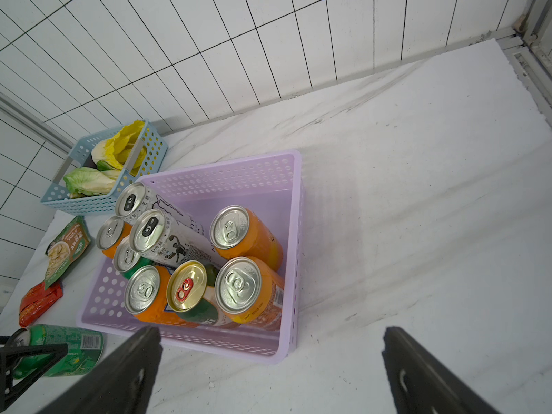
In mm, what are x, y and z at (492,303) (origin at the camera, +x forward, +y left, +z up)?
(256, -234, -98)

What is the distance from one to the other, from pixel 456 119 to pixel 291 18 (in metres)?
0.333

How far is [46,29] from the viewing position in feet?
1.550

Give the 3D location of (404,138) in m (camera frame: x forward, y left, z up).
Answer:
(0.385, -0.210, 0.104)

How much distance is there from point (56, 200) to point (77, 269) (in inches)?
7.98

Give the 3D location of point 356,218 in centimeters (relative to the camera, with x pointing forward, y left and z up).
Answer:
(35.0, -12.0, -1.6)

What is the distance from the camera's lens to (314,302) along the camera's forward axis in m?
0.317

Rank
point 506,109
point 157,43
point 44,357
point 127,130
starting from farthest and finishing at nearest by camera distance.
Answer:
point 127,130, point 157,43, point 506,109, point 44,357

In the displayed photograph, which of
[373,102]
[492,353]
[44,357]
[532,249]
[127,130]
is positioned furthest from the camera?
[127,130]

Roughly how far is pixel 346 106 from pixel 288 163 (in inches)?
7.83

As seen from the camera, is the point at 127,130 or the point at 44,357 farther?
the point at 127,130

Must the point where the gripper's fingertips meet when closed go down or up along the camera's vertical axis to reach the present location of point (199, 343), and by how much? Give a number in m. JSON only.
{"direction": "down", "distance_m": 0.101}

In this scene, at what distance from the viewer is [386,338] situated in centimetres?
9.4

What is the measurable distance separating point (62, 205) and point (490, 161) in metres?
0.855

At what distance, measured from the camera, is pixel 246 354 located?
241 millimetres

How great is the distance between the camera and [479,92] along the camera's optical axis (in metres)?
0.377

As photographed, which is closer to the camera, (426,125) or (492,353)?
(492,353)

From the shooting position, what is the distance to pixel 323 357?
285mm

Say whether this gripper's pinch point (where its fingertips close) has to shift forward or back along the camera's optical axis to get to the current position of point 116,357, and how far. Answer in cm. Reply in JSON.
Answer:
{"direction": "back", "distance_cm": 2.0}

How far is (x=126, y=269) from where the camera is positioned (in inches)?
12.22

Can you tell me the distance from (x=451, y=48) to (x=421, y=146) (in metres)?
0.243

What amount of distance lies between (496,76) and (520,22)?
0.140m

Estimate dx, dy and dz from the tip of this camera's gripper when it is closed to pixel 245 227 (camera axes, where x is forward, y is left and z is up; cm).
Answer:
(17.8, 3.5, 2.8)

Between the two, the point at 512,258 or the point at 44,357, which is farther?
the point at 44,357

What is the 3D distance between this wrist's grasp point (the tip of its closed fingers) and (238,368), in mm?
270

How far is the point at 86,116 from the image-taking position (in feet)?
2.143

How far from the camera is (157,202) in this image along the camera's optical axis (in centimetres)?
33.1
